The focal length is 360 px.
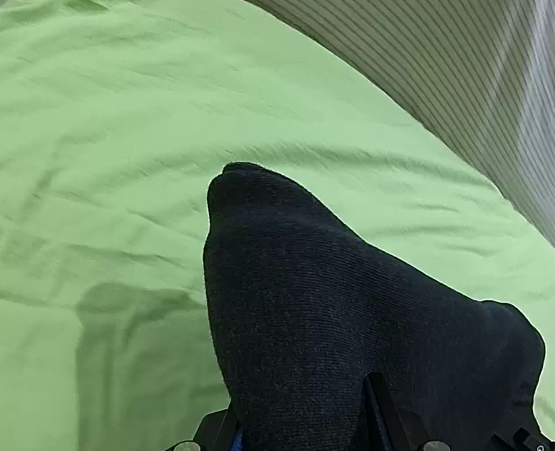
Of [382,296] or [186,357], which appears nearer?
[382,296]

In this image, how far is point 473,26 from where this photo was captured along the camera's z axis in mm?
370

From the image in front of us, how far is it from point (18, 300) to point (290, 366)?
0.181 m

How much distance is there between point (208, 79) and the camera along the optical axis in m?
0.322

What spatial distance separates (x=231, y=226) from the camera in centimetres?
13.7

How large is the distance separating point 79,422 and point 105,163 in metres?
0.181

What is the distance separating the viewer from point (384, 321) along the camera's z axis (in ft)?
0.424

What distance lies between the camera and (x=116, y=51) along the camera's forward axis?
27.9 centimetres

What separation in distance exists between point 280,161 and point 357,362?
25.5 centimetres

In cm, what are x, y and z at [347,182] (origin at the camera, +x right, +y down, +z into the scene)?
(7.7, -5.0, 39.3)

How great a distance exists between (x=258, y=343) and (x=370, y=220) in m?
0.310

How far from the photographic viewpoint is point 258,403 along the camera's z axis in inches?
3.95

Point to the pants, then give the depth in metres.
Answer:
(319, 342), 0.112 metres

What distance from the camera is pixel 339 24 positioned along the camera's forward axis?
0.405 meters

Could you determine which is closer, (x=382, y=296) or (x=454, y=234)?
(x=382, y=296)

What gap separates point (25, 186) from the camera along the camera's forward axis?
20.1 cm

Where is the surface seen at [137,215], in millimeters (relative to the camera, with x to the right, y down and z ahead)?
(-103, -11, 248)

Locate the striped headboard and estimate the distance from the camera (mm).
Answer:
[464,36], 387 mm

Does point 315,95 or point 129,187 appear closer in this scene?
point 129,187

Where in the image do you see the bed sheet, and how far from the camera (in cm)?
(30, 192), 20.3 cm
